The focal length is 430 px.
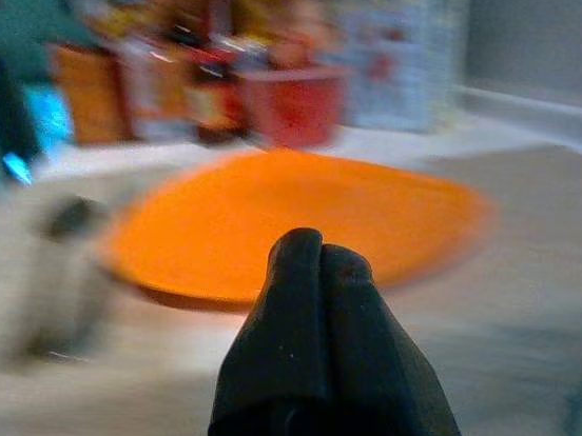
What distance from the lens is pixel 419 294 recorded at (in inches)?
8.50

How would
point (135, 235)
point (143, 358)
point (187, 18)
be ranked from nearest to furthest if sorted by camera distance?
point (143, 358) < point (135, 235) < point (187, 18)

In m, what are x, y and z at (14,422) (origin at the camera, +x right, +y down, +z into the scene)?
(-0.111, 0.082, 0.163)

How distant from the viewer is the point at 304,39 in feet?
1.466

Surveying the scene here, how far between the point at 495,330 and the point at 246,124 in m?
0.399

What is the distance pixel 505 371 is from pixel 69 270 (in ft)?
0.839

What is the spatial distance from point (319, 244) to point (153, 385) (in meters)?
0.123

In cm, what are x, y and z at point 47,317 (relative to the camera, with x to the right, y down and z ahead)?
(-12.5, 5.1, 21.2)

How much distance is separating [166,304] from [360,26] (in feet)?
1.402

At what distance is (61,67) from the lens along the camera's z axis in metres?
0.521

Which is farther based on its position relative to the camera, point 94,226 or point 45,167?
point 45,167

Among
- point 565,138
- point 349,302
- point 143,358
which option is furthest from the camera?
point 565,138

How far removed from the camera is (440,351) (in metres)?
0.200

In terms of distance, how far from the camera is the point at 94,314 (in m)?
0.213

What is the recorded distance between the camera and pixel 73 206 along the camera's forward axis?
13.61 inches

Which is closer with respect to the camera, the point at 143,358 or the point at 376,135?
the point at 143,358

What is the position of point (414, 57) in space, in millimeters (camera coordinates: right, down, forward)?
(143, -186, 491)

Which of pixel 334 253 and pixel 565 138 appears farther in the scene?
pixel 565 138

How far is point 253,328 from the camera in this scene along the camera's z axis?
68 millimetres

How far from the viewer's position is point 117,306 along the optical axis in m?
0.218

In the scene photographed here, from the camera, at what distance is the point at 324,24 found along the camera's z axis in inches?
17.51

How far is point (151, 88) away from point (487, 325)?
48.1 cm

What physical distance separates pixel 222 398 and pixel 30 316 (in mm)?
199
